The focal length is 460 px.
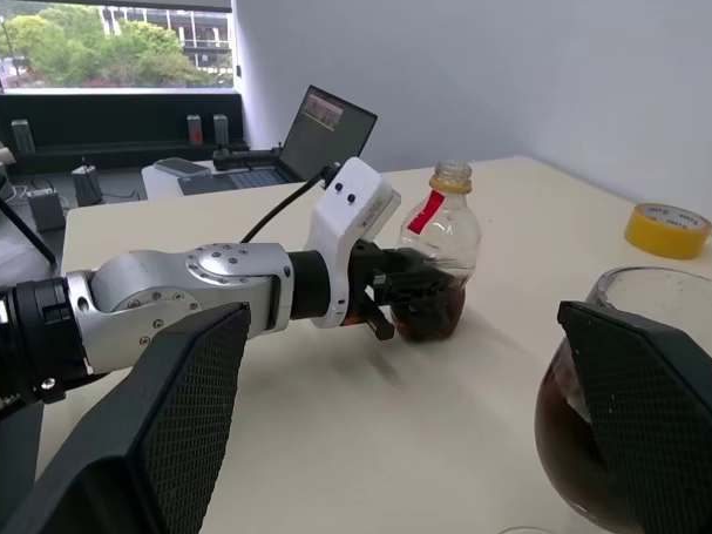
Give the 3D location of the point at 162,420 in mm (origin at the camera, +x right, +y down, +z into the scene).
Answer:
(-26, 21, 63)

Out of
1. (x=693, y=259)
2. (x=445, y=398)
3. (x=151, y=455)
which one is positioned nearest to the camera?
(x=151, y=455)

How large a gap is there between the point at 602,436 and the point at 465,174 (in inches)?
12.02

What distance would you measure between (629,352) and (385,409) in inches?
10.93

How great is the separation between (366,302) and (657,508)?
29.4 cm

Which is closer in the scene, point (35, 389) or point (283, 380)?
point (35, 389)

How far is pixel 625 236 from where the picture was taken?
630 mm

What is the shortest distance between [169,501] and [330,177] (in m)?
0.307

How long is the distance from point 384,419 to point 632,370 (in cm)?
27.1

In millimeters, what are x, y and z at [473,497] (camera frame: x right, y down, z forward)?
(73, 143, 284)

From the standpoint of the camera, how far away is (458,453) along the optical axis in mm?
312

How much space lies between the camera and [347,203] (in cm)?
32.6

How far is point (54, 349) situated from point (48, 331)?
1.0 cm

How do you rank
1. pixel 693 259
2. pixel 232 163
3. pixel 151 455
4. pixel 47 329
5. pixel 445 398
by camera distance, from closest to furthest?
pixel 151 455, pixel 47 329, pixel 445 398, pixel 693 259, pixel 232 163

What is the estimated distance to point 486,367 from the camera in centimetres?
38.6

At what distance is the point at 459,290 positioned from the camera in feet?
1.328

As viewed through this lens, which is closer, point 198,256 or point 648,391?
point 648,391

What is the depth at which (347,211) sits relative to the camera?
1.060 feet

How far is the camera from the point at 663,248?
58.8 centimetres

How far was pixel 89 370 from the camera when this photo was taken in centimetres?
26.3

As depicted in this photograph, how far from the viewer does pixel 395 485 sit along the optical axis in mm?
289

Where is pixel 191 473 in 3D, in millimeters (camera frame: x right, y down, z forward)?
(-25, 32, 70)
